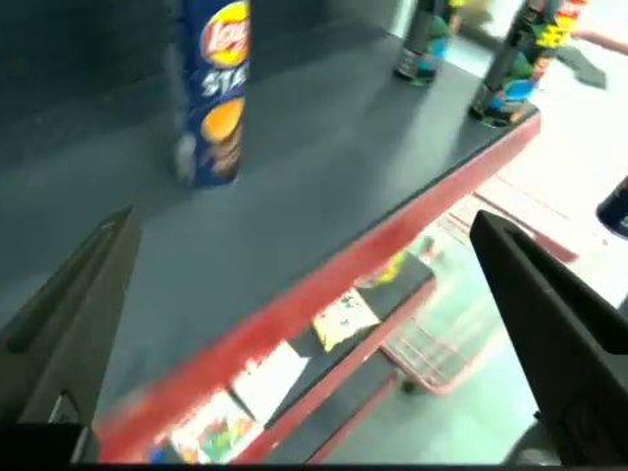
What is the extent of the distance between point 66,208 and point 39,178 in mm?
56

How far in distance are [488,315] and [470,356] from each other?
19.6 cm

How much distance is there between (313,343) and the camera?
79.2cm

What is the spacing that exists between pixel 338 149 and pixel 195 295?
258 mm

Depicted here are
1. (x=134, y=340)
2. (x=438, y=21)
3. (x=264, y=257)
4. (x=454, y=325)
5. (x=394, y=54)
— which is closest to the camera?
(x=134, y=340)

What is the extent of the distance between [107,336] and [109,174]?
37.6 centimetres

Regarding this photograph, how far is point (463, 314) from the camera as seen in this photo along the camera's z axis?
1577mm

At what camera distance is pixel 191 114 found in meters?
0.38

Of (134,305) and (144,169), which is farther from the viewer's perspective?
(144,169)

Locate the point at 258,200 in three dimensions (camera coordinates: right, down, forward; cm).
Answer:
(-5.8, -3.5, 43.3)

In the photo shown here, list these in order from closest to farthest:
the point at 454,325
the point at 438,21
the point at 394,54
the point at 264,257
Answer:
the point at 264,257 → the point at 438,21 → the point at 394,54 → the point at 454,325

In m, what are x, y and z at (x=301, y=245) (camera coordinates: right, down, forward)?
(-0.013, 0.010, 0.398)

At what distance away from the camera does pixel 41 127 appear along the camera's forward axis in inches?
17.20

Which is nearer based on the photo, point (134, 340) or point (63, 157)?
point (134, 340)

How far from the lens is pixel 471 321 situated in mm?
1564

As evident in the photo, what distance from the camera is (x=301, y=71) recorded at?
65.7 cm

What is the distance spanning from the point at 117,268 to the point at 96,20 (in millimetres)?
430

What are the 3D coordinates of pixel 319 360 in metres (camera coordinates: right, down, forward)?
(0.009, 0.227, 0.775)

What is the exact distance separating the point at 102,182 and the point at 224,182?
0.404ft

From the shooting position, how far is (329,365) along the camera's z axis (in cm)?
77.6

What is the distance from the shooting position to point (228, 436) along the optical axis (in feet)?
2.12

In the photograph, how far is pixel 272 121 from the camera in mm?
539

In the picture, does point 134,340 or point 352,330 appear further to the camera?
point 352,330
